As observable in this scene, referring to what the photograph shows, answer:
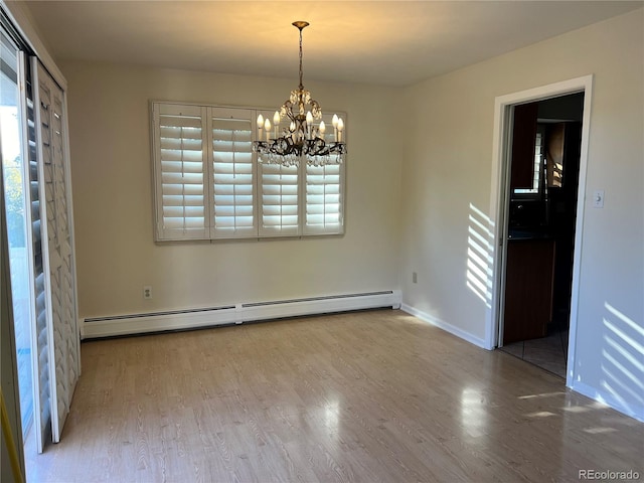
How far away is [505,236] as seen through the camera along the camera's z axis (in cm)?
394

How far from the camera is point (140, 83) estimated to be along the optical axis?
164 inches

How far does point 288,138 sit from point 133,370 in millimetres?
2178

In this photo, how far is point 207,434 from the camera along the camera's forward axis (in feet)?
8.75

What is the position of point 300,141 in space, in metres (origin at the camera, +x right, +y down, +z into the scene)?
(-0.13, -0.62, 2.84)

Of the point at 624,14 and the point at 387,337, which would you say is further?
the point at 387,337

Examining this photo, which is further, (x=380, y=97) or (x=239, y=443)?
(x=380, y=97)

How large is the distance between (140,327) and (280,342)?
1340 mm

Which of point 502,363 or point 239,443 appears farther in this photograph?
point 502,363

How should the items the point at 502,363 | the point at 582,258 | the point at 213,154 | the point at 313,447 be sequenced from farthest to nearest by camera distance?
1. the point at 213,154
2. the point at 502,363
3. the point at 582,258
4. the point at 313,447

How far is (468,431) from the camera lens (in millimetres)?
2705

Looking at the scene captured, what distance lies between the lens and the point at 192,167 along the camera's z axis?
14.2 ft

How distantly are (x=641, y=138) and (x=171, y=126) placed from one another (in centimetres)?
366

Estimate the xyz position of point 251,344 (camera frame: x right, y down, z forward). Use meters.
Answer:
(-0.64, 0.93, 4.15)

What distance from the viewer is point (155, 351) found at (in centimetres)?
396

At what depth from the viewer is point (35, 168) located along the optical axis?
2428 millimetres

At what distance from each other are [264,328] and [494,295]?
7.24 ft

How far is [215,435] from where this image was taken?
2.66 metres

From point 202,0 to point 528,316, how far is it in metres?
3.68

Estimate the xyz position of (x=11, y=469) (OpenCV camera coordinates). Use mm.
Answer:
(-1116, 819, 1654)

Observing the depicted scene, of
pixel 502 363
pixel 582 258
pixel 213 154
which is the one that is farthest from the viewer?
pixel 213 154

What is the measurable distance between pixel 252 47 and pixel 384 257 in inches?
106

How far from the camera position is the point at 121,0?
2.64m
